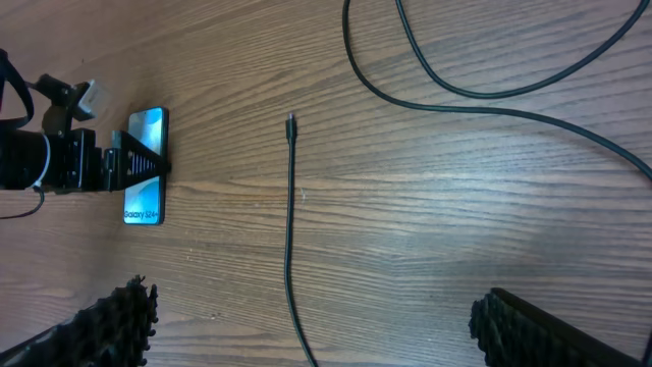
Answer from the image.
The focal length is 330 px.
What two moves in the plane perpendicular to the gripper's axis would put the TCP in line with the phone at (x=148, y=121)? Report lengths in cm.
24.2 cm left, then 4.1 cm down
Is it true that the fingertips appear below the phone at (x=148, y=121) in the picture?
yes
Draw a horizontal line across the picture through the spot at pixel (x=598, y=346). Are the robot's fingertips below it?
no
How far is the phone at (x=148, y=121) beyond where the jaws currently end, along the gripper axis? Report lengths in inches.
~14.6 in
